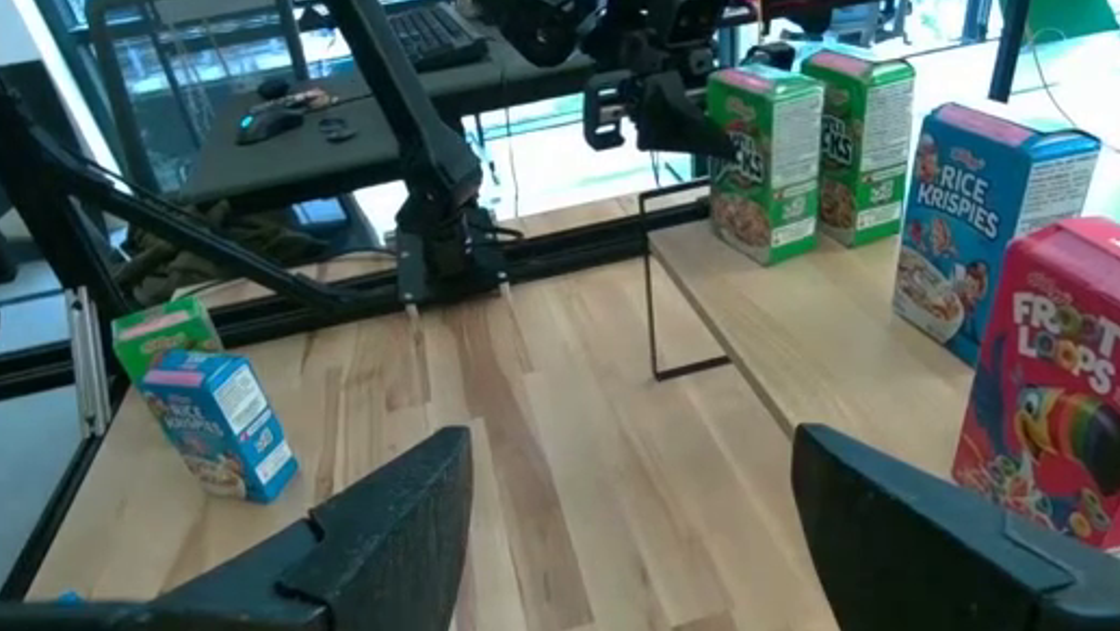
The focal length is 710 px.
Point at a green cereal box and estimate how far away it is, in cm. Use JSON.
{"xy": [761, 96], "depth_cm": 44.1}
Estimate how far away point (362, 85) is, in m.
1.428
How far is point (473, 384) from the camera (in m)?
0.675
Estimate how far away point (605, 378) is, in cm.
66.0
